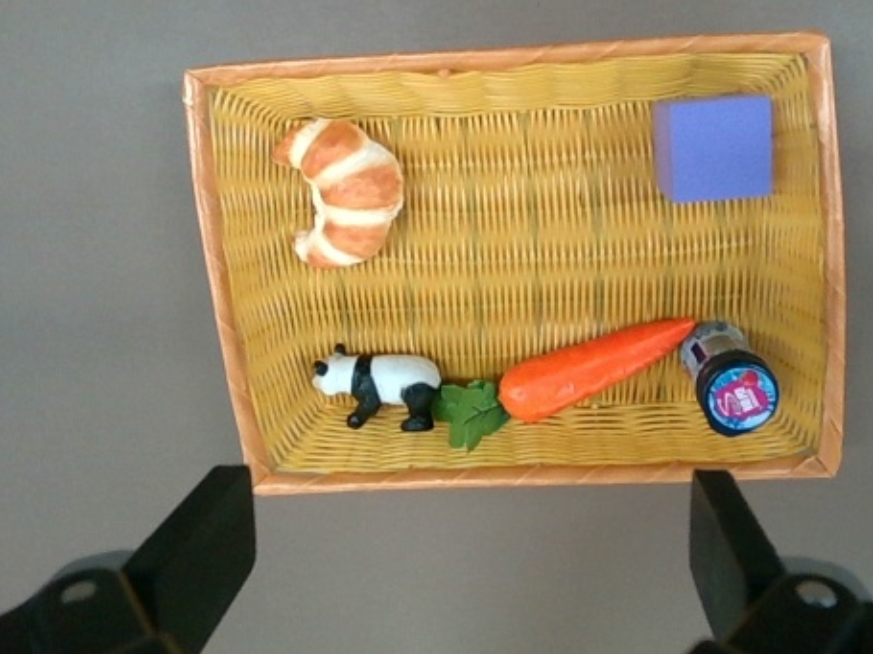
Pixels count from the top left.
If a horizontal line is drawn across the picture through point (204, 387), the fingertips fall below it.
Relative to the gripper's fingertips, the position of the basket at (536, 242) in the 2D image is higher.
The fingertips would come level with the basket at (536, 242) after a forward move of 0.363 meters.
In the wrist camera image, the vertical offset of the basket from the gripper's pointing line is 0.023 meters up.
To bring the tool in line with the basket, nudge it right.
